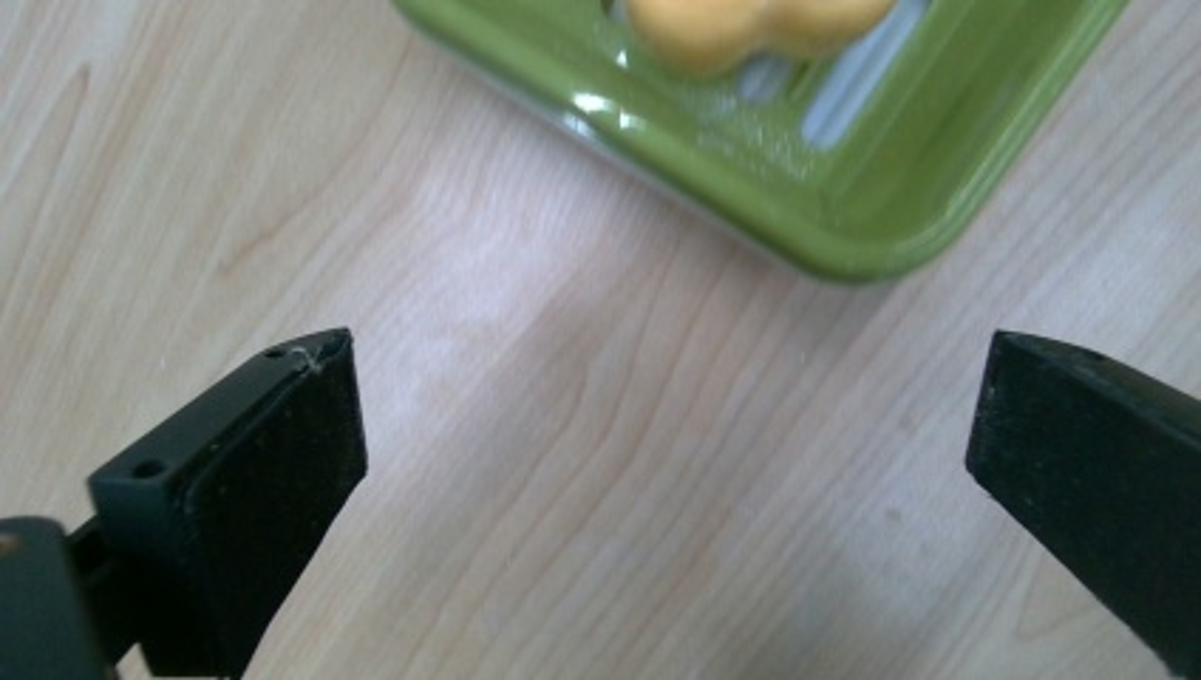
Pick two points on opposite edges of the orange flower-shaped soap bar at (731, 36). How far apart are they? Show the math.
Physical size ~ 4.2 cm
Edges: (638, 36), (859, 36)
Size in pixels = 859 - 638 = 221 px
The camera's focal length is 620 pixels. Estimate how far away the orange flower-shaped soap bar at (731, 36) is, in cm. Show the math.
Depth = focal length * physical size / size in pixels = 620 * 4.2 / 221 = 11.8 cm
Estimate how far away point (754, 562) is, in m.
0.160
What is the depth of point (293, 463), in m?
0.072
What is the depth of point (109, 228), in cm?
16.2
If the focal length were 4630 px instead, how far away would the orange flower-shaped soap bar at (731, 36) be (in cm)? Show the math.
Depth = focal length * physical size / size in pixels = 4630 * 4.2 / 221 = 88.0 cm
